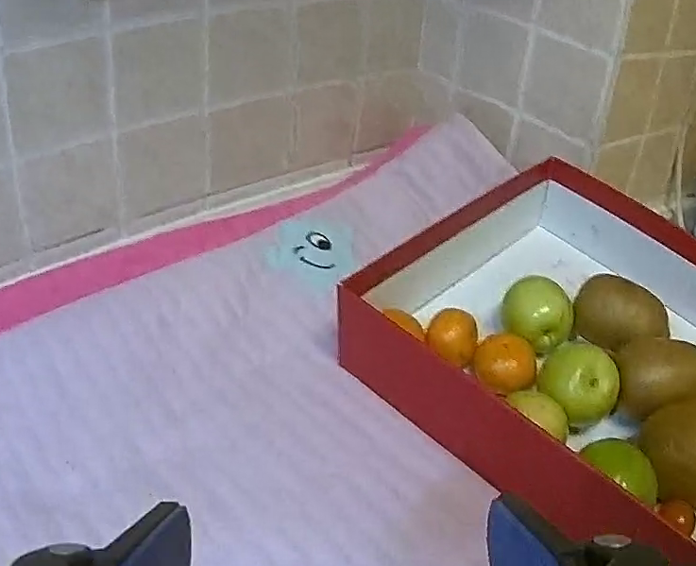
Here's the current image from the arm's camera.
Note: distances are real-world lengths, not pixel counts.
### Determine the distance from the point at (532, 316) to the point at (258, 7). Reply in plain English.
11.5 inches

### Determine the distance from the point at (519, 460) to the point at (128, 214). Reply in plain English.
13.0 inches

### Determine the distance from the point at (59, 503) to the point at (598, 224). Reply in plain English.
16.2 inches

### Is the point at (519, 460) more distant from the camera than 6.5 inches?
Yep

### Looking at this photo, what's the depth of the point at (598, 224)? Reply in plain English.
Approximately 20.0 inches.

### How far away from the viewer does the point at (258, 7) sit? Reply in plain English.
I'd estimate 19.2 inches.

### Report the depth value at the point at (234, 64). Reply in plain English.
Roughly 19.8 inches.

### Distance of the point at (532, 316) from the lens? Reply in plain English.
Depth: 16.9 inches.

